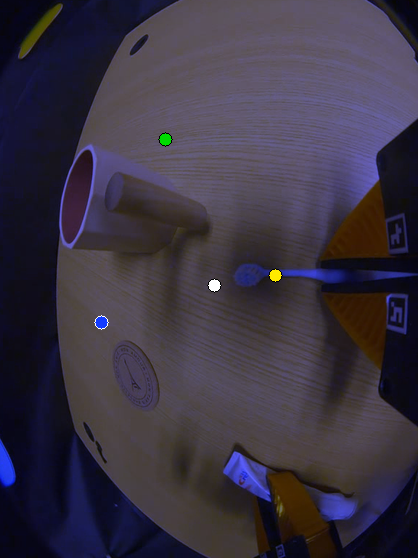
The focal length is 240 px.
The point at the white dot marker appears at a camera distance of 7.6 inches.
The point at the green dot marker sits 8.6 inches from the camera.
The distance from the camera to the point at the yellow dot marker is 6.3 inches.
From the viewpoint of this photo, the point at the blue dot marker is 12.0 inches away.
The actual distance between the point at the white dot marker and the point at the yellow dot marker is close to 2.3 inches.
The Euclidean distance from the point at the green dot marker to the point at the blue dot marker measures 10.2 inches.
